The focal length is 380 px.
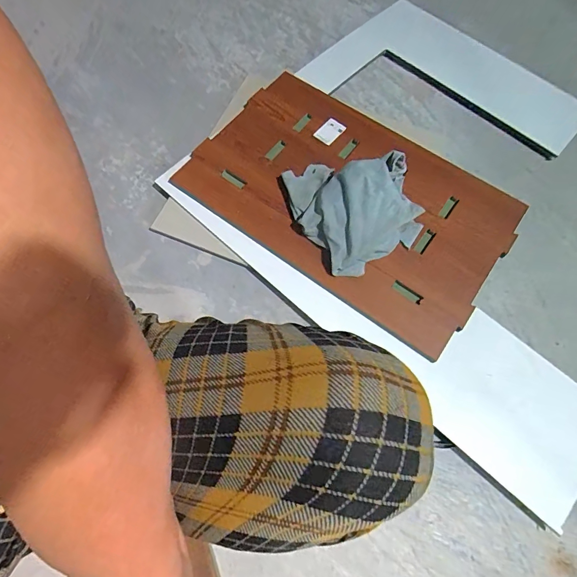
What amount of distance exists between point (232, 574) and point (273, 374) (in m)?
0.463

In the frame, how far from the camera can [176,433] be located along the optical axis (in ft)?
0.712

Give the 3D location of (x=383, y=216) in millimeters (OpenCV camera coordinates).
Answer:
(147, -112, 584)

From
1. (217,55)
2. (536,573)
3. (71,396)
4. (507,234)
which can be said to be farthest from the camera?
(217,55)

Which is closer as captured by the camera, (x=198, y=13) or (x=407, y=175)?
(x=407, y=175)

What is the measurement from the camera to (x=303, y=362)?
195 millimetres

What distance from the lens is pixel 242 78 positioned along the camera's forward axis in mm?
767

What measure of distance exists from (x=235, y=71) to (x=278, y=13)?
0.608 ft

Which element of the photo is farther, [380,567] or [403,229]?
[403,229]

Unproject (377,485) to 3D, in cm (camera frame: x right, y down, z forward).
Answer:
(4.2, 9.2, 17.5)

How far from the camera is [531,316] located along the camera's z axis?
619 millimetres

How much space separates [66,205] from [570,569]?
2.328 ft

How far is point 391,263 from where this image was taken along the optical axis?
24.29 inches

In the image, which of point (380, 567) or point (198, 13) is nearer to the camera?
point (380, 567)

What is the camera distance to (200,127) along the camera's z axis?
0.749 m

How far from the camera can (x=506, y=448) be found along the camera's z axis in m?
0.533

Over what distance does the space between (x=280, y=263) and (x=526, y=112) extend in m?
0.880

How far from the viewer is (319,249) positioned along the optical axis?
2.046 ft

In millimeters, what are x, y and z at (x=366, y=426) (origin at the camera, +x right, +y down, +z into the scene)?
(37, 65, 176)

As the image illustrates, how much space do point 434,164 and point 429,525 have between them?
592 mm

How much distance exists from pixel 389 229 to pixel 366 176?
88 millimetres

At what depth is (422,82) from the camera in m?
0.753

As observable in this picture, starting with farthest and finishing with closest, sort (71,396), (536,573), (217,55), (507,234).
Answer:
(217,55) → (507,234) → (536,573) → (71,396)
